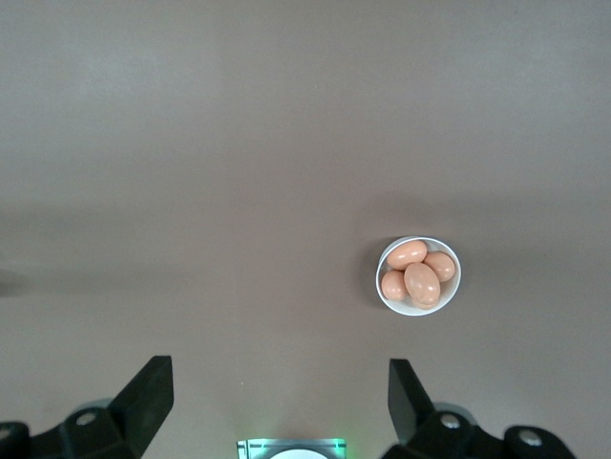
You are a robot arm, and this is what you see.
As the wrist camera sees it, which direction, right or left, brings the gripper toward contact with the egg at (410, 252)?
Answer:
right
Which half of the photo should I crop off to keep the egg at (410, 252), left or right?
Answer:
left
